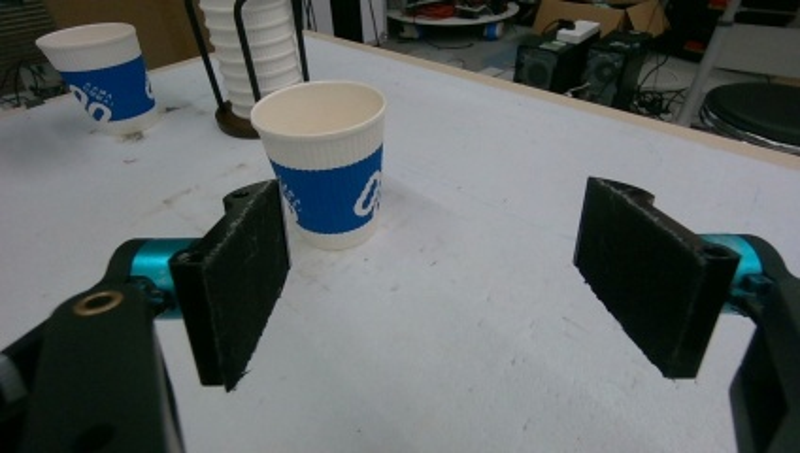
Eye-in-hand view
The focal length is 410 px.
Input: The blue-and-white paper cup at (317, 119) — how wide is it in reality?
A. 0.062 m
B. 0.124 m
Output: A
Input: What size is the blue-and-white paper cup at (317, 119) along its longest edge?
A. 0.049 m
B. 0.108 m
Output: B
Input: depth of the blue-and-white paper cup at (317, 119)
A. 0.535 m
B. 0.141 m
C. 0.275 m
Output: C
